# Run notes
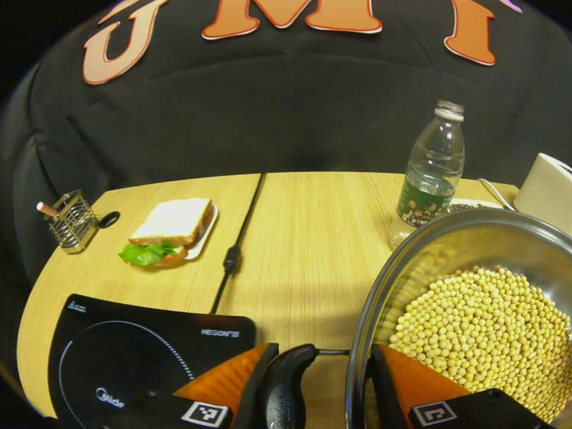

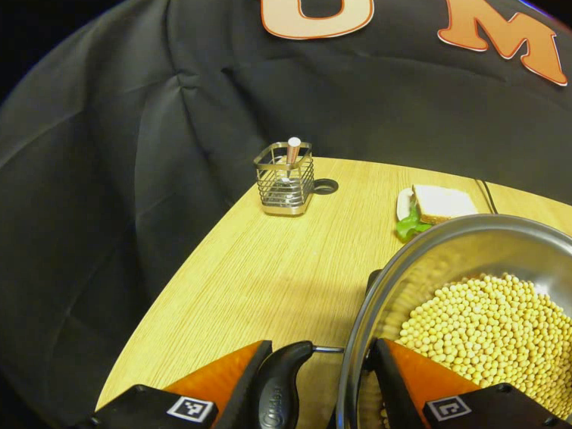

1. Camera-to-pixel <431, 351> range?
4.8 inches.
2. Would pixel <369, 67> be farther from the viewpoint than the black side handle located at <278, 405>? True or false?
True.
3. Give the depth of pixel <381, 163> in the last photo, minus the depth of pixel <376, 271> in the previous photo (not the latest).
11.8 inches.
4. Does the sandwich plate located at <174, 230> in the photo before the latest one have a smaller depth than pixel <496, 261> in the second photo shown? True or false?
False.
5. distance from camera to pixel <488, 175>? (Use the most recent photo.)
17.8 inches.
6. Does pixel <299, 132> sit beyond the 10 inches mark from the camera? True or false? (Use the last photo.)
True.
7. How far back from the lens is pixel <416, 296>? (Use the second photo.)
6.2 inches.
